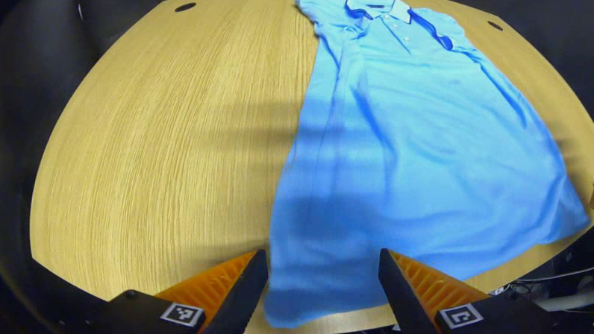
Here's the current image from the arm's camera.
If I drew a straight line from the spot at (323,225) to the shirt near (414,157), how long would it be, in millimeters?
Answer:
119
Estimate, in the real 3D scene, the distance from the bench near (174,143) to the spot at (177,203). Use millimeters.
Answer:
77
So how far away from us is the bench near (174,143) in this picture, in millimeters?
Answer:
241
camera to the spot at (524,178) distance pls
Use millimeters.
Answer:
197
